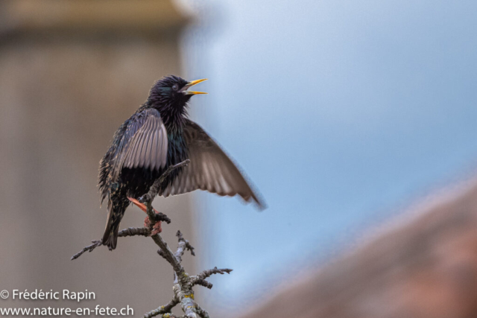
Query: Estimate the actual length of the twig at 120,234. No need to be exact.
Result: 9 centimeters
